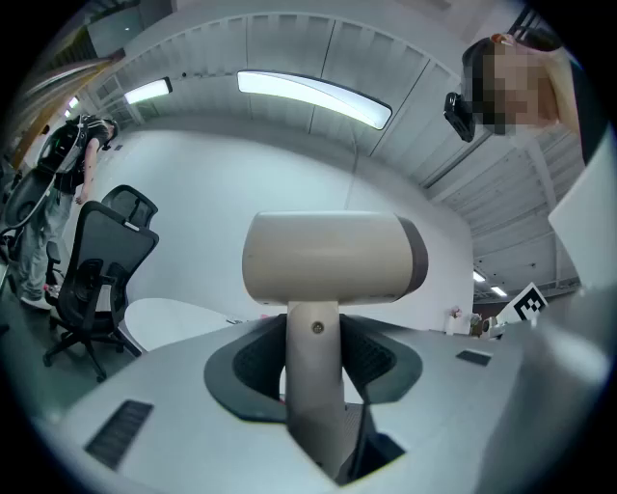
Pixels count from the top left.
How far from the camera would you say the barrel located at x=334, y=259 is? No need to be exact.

0.08 meters

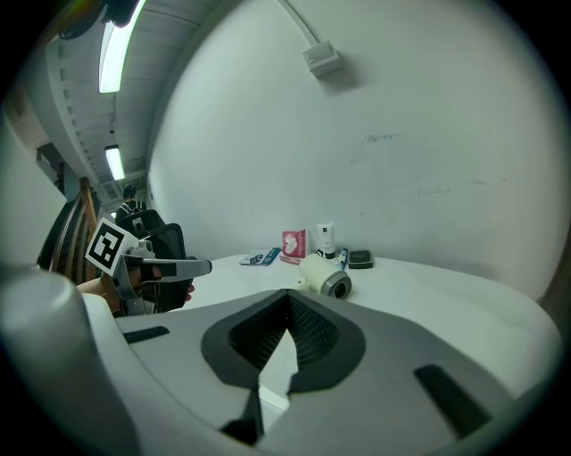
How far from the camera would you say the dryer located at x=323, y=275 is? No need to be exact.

0.24 meters

